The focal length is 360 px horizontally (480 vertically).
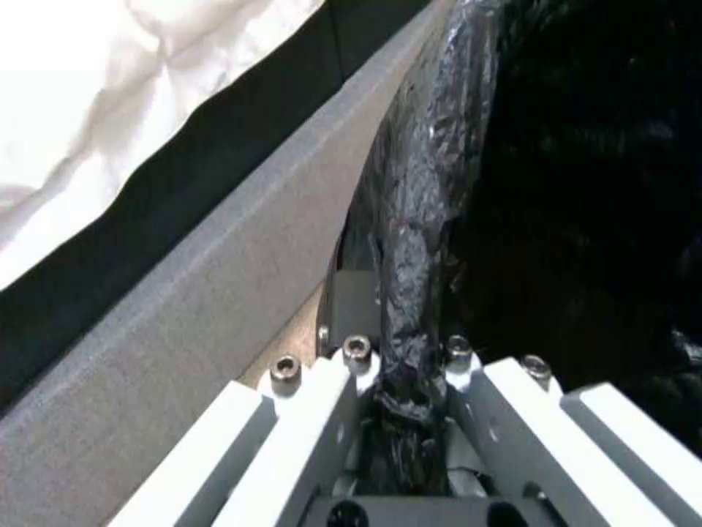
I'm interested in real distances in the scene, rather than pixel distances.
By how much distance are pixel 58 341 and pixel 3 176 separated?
0.134 m

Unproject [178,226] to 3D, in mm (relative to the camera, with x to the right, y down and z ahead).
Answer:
(-186, -30, 384)

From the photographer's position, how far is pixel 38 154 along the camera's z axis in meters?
0.248

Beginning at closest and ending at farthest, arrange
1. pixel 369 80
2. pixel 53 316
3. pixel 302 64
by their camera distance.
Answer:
pixel 53 316
pixel 302 64
pixel 369 80

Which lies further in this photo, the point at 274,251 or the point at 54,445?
the point at 274,251

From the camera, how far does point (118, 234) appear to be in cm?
33.5

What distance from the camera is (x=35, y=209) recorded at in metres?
0.260

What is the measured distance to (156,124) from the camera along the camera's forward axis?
0.312 meters

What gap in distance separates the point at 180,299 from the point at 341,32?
0.346 m

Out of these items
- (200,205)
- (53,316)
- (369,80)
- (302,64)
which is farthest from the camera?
(369,80)

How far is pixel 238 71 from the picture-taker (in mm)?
356

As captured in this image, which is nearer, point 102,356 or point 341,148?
point 102,356

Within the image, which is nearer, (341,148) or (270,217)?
(270,217)

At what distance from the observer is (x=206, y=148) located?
0.382 metres

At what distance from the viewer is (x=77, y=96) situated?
0.254 meters

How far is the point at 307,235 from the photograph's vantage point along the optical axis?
1.674ft

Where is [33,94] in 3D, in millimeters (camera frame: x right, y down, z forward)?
(-211, -84, 235)

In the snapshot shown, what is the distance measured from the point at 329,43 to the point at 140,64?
10.87 inches

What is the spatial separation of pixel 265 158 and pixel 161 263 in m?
0.156

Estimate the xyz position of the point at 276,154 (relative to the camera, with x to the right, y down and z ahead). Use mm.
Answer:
(-97, -106, 464)

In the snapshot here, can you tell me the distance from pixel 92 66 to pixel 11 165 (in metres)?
0.073

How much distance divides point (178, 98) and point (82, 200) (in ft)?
0.334

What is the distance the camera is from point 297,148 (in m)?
0.474
